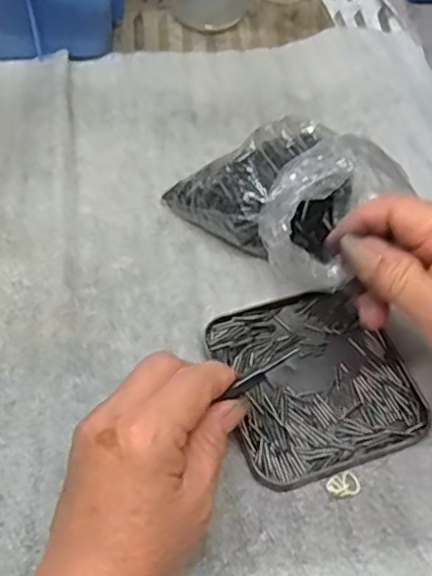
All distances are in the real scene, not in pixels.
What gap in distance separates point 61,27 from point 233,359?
0.289 metres

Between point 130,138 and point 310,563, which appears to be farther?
point 130,138

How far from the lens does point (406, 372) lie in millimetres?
362

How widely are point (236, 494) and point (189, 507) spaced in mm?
68

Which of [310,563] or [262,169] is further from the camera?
[262,169]

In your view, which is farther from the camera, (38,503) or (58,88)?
(58,88)

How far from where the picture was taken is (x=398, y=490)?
32.6 centimetres

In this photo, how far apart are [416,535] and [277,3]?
0.454 m

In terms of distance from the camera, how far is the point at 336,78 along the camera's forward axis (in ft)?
1.629

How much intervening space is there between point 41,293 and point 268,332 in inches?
5.30

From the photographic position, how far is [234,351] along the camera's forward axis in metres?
0.365

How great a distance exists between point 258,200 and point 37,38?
0.237 meters

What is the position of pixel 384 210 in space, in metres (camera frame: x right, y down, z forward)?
(0.077, -0.035, 0.292)

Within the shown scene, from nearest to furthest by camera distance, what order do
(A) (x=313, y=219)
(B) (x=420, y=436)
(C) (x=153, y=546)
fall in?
(C) (x=153, y=546) → (B) (x=420, y=436) → (A) (x=313, y=219)

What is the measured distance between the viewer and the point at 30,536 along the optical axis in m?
0.304

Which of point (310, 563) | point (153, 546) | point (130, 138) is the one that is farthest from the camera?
point (130, 138)

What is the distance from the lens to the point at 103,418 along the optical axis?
0.868 ft

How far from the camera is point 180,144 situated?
0.457 m

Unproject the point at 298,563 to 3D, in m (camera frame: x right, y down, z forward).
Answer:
(0.038, 0.127, 0.300)

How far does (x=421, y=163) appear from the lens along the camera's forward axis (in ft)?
1.460

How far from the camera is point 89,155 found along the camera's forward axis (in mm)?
446

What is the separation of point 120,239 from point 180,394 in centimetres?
16.1

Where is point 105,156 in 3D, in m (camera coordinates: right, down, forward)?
(-0.077, -0.092, 0.445)
